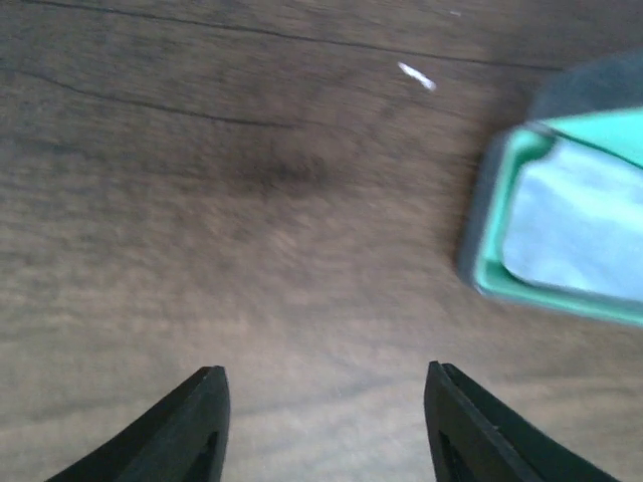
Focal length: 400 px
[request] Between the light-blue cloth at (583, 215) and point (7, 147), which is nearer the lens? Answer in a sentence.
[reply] Point (7, 147) is the nearer one.
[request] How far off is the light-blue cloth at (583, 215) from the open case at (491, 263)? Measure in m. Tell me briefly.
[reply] Roughly 0.045 m in a straight line.
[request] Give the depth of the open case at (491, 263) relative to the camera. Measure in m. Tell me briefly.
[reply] 0.162 m, roughly.
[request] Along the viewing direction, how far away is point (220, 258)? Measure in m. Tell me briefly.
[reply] 0.148 m.
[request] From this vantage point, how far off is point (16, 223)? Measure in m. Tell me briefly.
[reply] Roughly 0.134 m from the viewpoint.
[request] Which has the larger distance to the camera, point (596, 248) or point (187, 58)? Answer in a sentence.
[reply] It's point (596, 248).
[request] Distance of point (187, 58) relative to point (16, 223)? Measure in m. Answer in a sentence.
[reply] They're about 0.082 m apart.
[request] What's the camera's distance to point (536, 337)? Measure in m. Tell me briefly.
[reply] Approximately 0.178 m.
